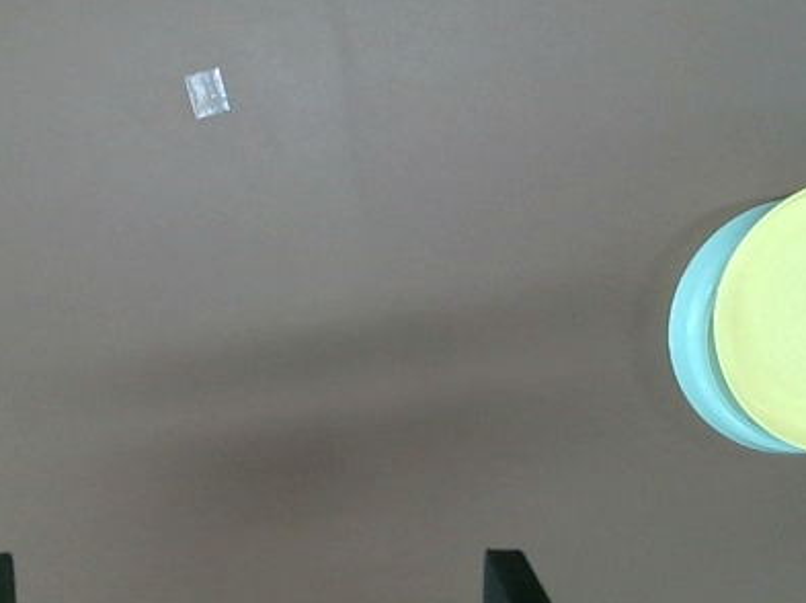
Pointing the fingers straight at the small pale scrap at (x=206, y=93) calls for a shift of 53 millimetres to the left and 147 millimetres up.
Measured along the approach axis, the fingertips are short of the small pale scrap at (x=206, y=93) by 381 millimetres.
